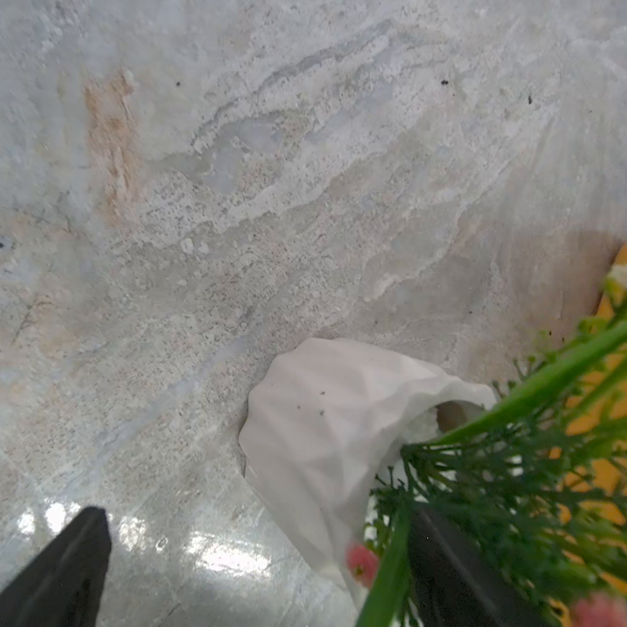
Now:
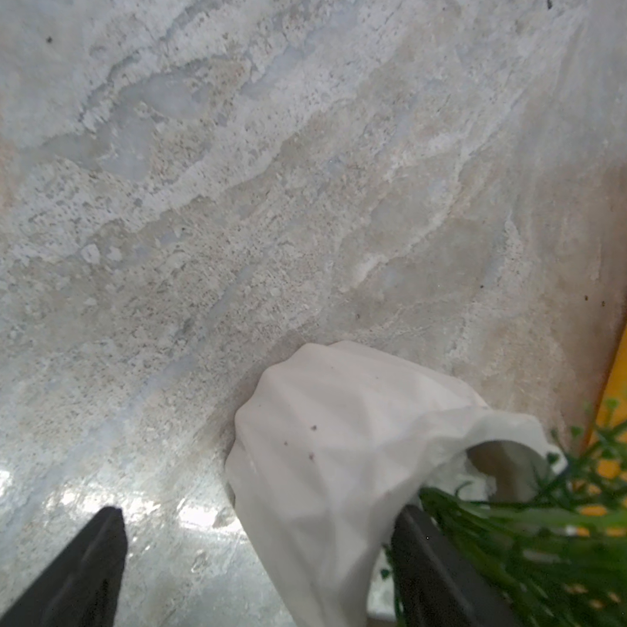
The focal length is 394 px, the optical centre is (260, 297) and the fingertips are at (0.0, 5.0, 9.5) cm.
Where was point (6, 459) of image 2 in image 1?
[105, 400]
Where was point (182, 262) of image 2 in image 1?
[250, 261]
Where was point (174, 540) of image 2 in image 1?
[221, 489]
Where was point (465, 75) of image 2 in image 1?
[466, 145]
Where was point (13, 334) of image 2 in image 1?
[124, 300]
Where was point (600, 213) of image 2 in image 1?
[563, 266]
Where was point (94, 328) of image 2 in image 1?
[182, 304]
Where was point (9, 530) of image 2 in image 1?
[98, 460]
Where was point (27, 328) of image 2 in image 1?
[134, 296]
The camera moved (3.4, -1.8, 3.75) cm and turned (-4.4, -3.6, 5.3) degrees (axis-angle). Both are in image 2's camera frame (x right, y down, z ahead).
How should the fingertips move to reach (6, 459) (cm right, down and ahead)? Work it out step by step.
Same point in image 1: (105, 400)
Lens distortion: small
Corrected for the turn = (105, 400) rotated by (4.4, 3.6, -5.3) degrees = (144, 379)
Parallax in x = 144 - 6 = 138 px
Pixels from centre = 144 - 260 = -116 px
Depth = (focal length * move right - pixels from centre * move ahead) / parallax = (394 * 3.4 - (-116) * 3.75) / 138 = (1339.6 - (-435)) / 138 = 1774.6 / 138 = 12.9 cm
Right of the camera ~ -8.3 cm
Down from the camera ~ 4.9 cm
From the fingertips = (right, down, depth) - fingertips = (-8.3, 4.9, 12.9) - (0.0, 5.0, 9.5) = (-8.3, -0.1, 3.4) cm
If I closed now, would that point be between the fingertips? no
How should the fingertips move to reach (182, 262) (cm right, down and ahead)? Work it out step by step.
Same point in image 1: (250, 261)
Lens distortion: small
Corrected for the turn = (250, 261) rotated by (4.4, 3.6, -5.3) degrees = (270, 230)
Parallax in x = 270 - 182 = 88 px
Pixels from centre = 270 - 260 = 10 px
Depth = (focal length * move right - pixels from centre * move ahead) / parallax = (394 * 3.4 - 10 * 3.75) / 88 = (1339.6 - 37.5) / 88 = 1302.1 / 88 = 14.8 cm
Right of the camera = (x - centre x) * depth / focal length = (182 - 260) * 14.8 / 394 = -2.9 cm
Down from the camera = (y - centre y) * depth / focal length = (262 - 297) * 14.8 / 394 = -1.3 cm
From the fingertips = (right, down, depth) - fingertips = (-2.9, -1.3, 14.8) - (0.0, 5.0, 9.5) = (-2.9, -6.3, 5.3) cm
If I closed now, would that point be between the fingertips? no
